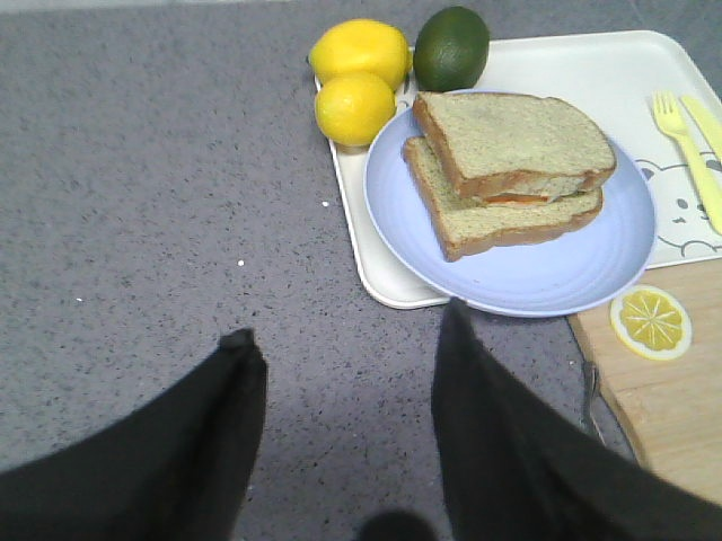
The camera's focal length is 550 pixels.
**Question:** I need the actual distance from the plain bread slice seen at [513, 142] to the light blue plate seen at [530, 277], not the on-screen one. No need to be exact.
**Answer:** Approx. 102 millimetres

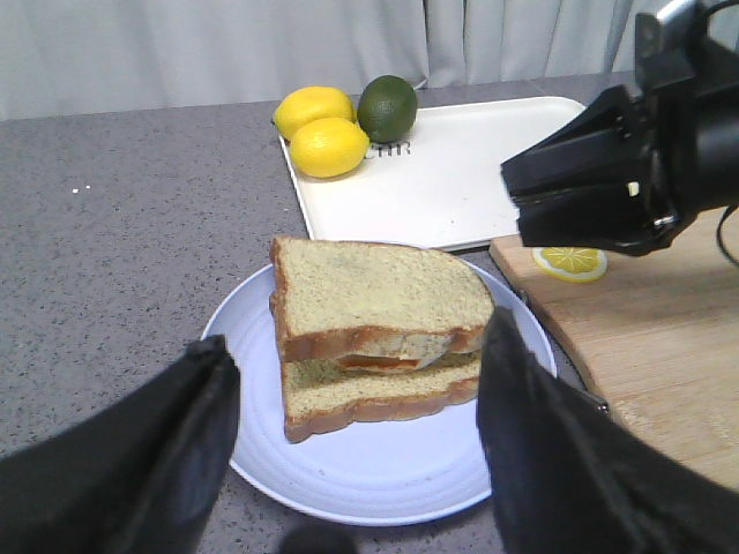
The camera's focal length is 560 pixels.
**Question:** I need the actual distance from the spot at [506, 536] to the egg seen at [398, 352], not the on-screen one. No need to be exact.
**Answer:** Approx. 233 millimetres

